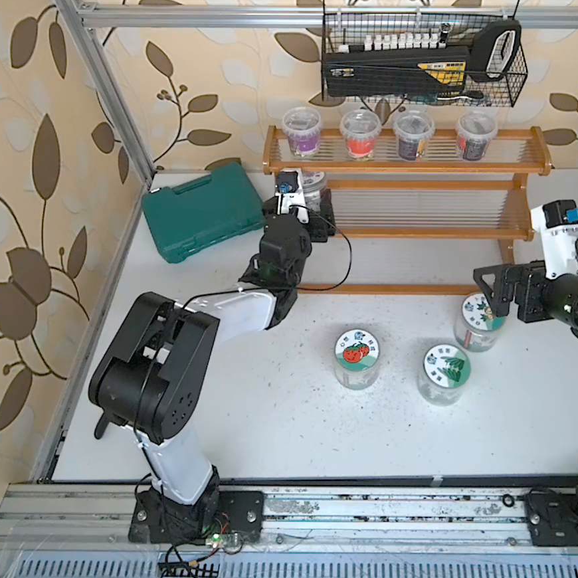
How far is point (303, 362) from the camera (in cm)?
92.5
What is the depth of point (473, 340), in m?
0.899
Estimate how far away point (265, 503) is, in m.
0.770
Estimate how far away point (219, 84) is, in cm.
106.9
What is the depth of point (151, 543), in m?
0.733
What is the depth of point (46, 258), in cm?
88.0
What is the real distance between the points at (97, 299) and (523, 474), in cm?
90.3
